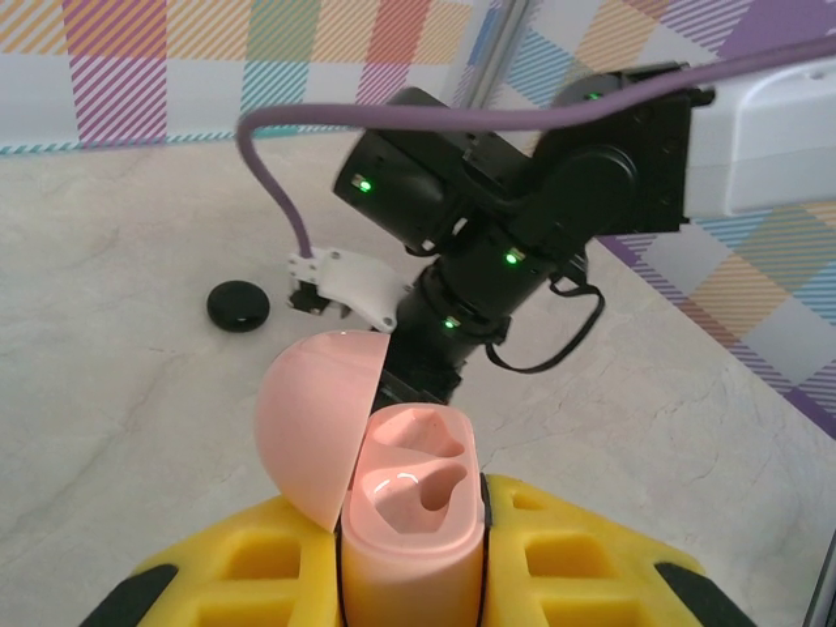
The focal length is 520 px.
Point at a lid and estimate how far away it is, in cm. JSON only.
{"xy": [320, 384], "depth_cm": 7.1}
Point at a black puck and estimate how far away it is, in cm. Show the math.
Pixel: (237, 303)
Edges: (207, 306), (269, 306)
Size in pixels = 269 − 207 = 62 px
Real size ≈ 4.8 cm
Depth = focal length × real size / size in pixels = 520 × 4.8 / 62 = 40.3 cm
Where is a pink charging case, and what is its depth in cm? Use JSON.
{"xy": [393, 476], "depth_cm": 7.8}
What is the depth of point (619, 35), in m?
0.707
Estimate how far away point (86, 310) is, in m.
0.383
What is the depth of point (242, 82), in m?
0.594
